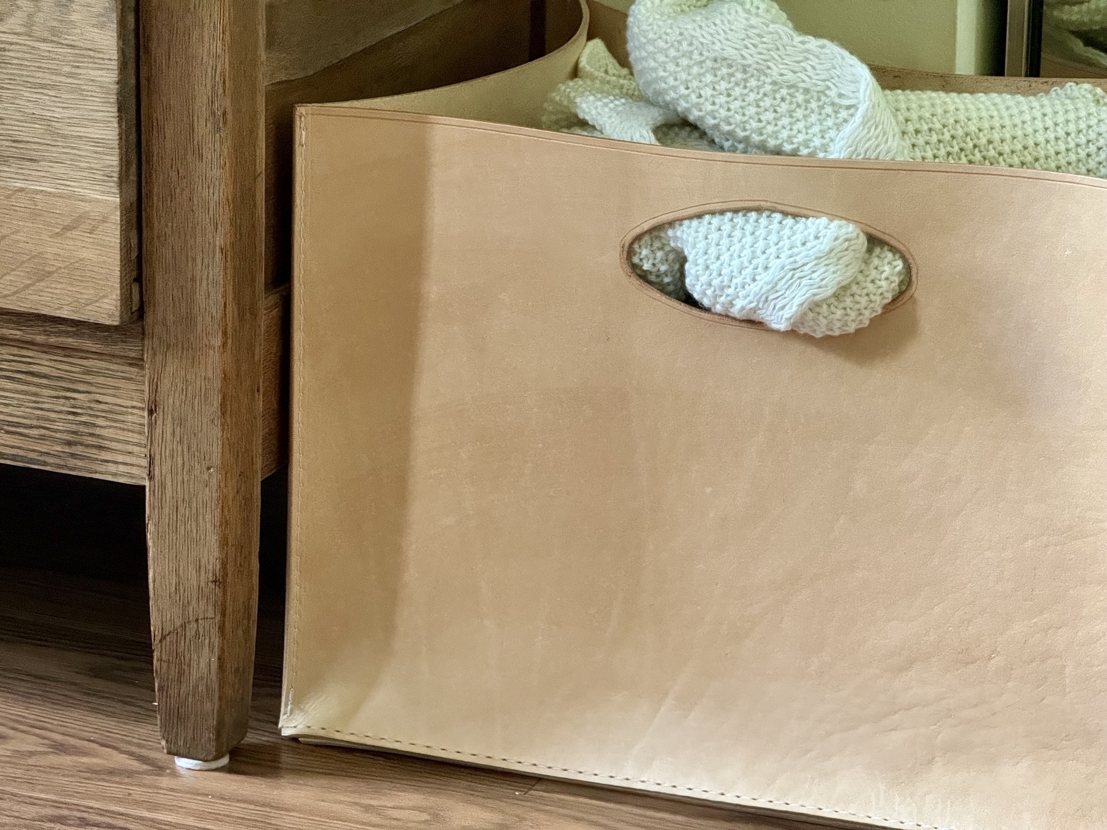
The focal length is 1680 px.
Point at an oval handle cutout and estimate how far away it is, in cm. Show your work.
Location: (773, 268)
Endpoints: (625, 250), (914, 283)
Size in pixels = sqrt((914 - 625)^2 + (283 - 250)^2) = 291 px
Actual size ≈ 12.5 cm
Distance from the camera = focal length * actual size / size in pixels = 1680 * 12.5 / 291 = 72.2 cm
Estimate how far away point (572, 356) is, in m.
0.754
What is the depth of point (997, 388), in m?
0.728
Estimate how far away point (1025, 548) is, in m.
0.738
